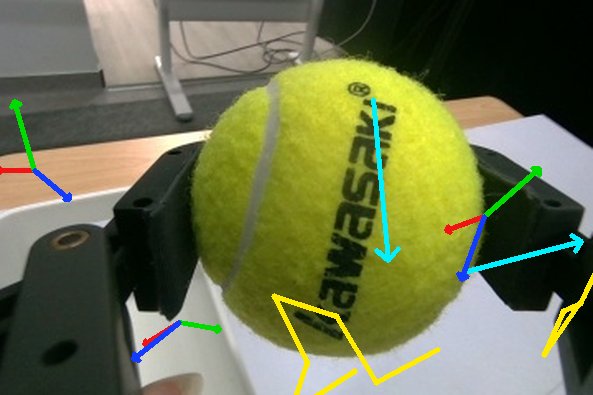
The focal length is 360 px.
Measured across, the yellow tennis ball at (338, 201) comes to 2.6 inches.
